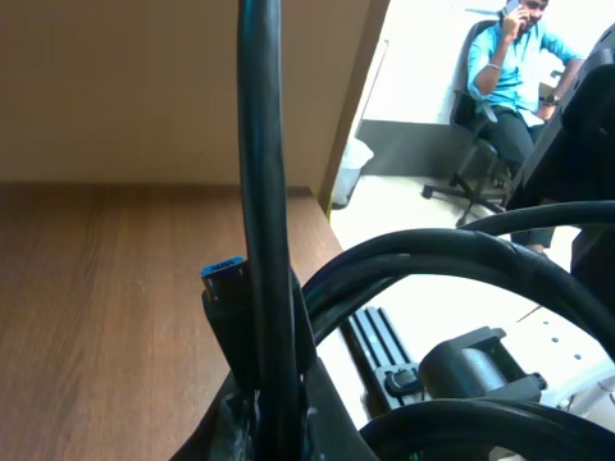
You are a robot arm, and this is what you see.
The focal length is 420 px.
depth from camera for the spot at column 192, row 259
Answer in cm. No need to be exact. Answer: 61 cm.
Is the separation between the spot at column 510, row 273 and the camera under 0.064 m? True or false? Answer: False.
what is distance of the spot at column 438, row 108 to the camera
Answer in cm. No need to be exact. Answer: 270 cm.
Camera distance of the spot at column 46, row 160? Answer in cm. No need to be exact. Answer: 68 cm.
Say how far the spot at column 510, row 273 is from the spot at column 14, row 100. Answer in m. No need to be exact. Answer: 0.75 m.
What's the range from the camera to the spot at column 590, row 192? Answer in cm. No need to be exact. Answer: 14 cm.
